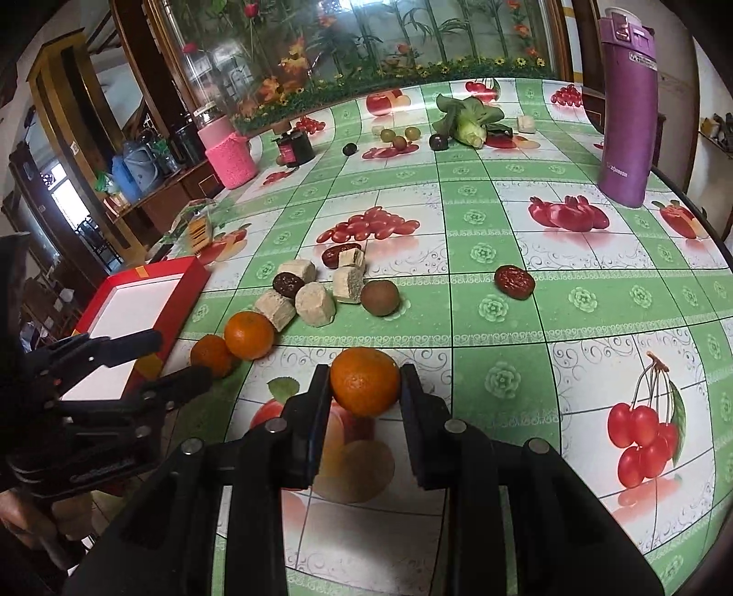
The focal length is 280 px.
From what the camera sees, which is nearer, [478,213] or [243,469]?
[243,469]

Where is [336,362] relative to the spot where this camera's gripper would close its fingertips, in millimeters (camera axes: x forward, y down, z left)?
(-17, -12, 12)

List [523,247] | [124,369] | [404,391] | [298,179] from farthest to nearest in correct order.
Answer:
[298,179], [124,369], [523,247], [404,391]

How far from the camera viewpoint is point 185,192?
1196mm

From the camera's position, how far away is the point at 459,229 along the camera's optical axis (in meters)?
0.222

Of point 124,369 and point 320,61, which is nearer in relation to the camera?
point 124,369

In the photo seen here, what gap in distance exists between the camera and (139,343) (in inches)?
6.06

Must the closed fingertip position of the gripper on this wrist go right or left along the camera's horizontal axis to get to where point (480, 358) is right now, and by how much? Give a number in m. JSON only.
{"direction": "right", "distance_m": 0.064}

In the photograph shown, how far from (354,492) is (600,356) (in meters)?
0.155

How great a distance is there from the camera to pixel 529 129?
1.092 ft

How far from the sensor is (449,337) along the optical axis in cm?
16.1

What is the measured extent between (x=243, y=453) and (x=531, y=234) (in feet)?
0.777

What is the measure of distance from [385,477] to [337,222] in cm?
23.2

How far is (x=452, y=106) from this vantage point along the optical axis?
1.059ft

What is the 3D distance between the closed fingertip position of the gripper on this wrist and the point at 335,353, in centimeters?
5.0

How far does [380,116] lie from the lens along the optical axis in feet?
1.574

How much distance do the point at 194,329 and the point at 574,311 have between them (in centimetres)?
31.1

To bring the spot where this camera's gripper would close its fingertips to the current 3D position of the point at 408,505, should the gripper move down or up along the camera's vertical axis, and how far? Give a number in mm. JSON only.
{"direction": "down", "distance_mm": 59}

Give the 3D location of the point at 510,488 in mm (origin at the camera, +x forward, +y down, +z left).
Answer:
(61, 54, -43)

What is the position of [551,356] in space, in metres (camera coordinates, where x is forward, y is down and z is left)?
(0.132, 0.031, -0.106)

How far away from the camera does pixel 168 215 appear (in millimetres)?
1308

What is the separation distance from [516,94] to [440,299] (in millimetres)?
511

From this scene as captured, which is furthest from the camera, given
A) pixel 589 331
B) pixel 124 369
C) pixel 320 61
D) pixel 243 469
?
pixel 320 61

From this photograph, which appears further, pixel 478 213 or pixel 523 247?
pixel 478 213

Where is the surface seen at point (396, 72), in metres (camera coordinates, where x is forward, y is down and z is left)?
(0.927, -1.008, -0.146)

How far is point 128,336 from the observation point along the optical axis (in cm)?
14.7

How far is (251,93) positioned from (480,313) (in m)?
1.451
